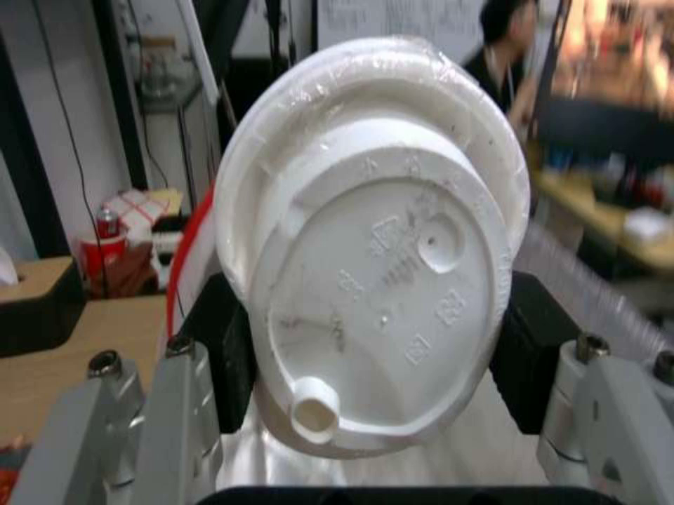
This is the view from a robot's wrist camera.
the spot at (547, 99) depth value: 1.040 m
the spot at (571, 38) depth value: 0.991 m
foreground pick, the spot at (639, 73) vs the spot at (38, 380): The spot at (38, 380)
the spot at (463, 28) distance to camera: 2.360 m
